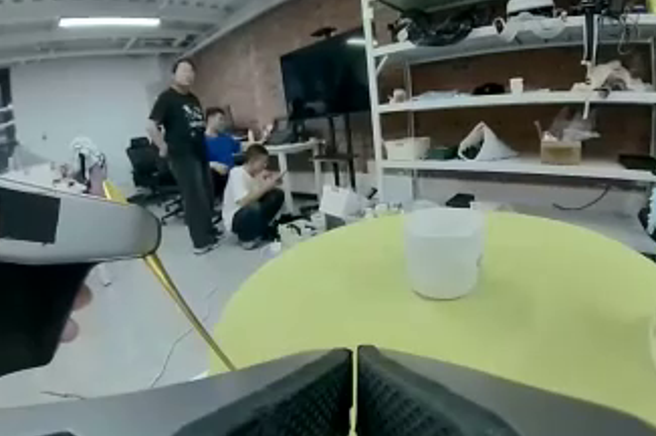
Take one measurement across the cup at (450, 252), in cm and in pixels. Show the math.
Actual span: about 9.6 cm
Edges: (404, 252), (483, 252)
Span in pixels = 483 - 404 = 79 px
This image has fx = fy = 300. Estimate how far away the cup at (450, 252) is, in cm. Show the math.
Distance = focal length * actual span / span in pixels = 300 * 9.6 / 79 = 36.5 cm
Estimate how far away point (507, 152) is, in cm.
208.3
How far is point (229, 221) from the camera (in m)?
2.721
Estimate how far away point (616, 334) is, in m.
0.249
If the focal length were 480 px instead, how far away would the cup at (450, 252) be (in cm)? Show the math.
Distance = focal length * actual span / span in pixels = 480 * 9.6 / 79 = 58.3 cm
